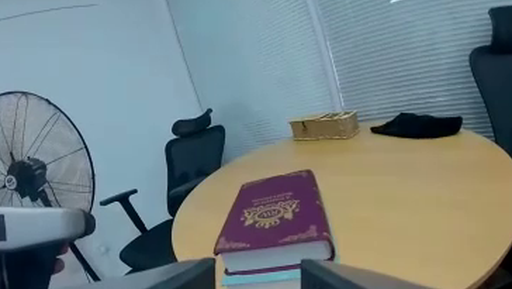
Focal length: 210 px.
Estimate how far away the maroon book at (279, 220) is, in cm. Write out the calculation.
Actual size ≈ 15.8 cm
Edge pixels: (220, 231), (324, 213)
Size in the image = √((324 - 220)² + (231 - 213)²) = 106 px
Depth = focal length × actual size / size in the image = 210 × 15.8 / 106 = 31.3 cm
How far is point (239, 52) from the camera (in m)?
1.23
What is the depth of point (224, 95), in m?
1.44
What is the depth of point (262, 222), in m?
0.31
